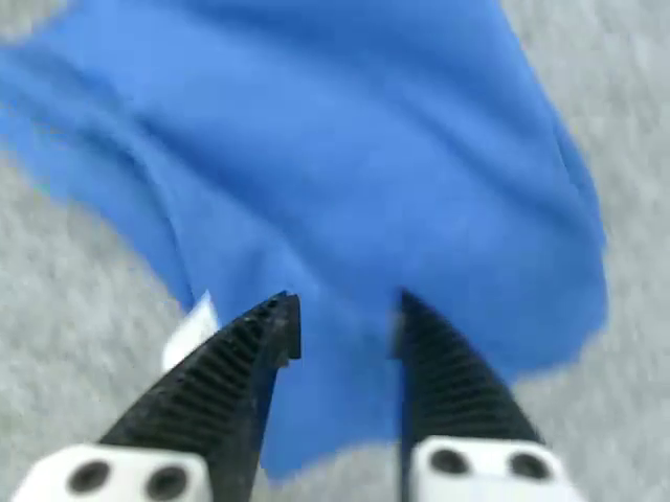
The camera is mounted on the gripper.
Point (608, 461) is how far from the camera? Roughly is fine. 9 inches.
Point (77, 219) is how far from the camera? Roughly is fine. Close to 7 inches.
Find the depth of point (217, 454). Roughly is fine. 3 inches.
